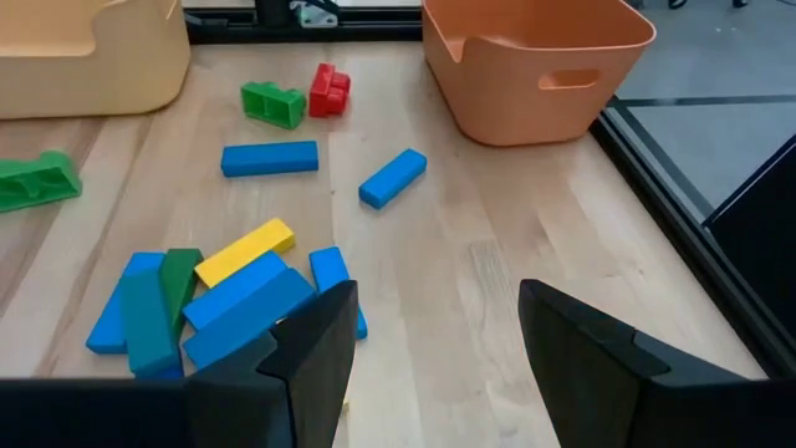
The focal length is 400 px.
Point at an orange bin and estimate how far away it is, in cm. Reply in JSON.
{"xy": [531, 57], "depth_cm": 33.9}
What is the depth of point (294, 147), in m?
0.39
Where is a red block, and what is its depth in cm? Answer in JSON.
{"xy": [330, 87], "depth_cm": 44.6}
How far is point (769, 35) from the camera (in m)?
2.65
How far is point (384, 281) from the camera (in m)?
0.32
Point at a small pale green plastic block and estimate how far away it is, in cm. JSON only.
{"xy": [275, 106], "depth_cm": 42.5}
